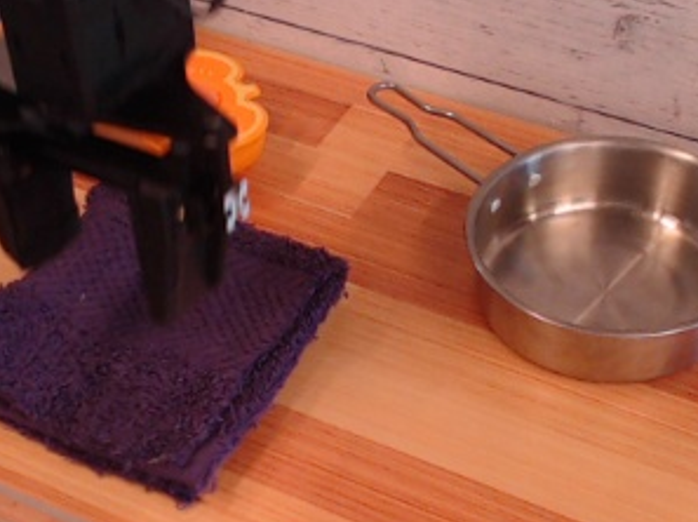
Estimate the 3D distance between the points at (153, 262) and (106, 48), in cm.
5.9
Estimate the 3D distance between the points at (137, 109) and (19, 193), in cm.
6.2
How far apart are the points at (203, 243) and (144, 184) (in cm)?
3.8
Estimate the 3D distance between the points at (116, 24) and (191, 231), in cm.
5.8
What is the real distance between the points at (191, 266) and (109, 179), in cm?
3.4
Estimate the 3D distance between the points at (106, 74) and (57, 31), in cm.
1.8
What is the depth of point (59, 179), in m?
0.433
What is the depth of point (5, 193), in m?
0.414
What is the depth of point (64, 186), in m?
0.436
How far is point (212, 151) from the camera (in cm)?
37.2
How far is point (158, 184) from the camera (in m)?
0.376
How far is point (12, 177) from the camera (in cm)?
41.4
